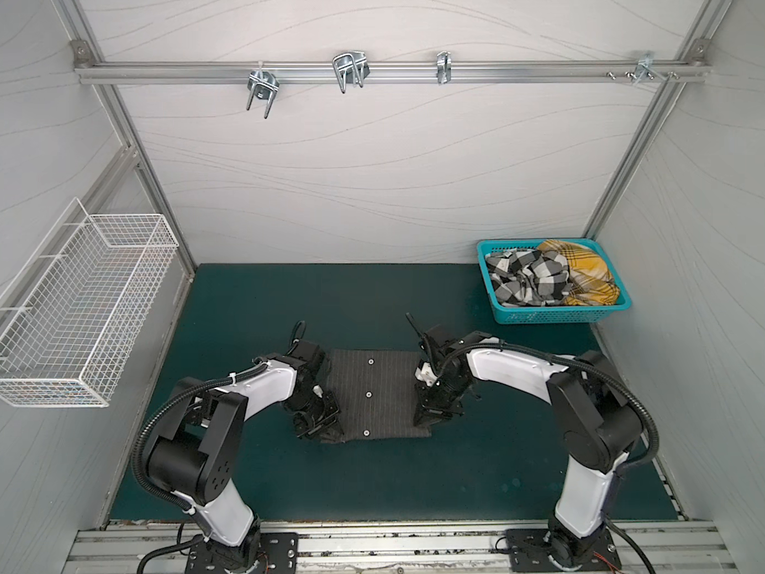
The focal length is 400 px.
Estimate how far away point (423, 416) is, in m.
0.823
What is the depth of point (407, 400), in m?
0.928
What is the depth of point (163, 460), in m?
0.472
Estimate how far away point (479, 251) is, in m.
1.150
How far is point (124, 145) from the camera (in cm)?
94.0
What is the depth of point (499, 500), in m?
0.829
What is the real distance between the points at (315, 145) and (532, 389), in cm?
73.8
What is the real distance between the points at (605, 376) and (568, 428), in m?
0.084
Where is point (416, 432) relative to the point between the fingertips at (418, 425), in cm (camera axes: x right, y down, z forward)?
-1.0, 0.7, -2.8
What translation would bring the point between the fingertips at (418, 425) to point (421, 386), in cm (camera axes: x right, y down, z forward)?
-0.2, -9.8, -5.0
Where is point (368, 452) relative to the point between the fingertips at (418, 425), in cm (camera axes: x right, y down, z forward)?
-11.4, 5.4, -1.7
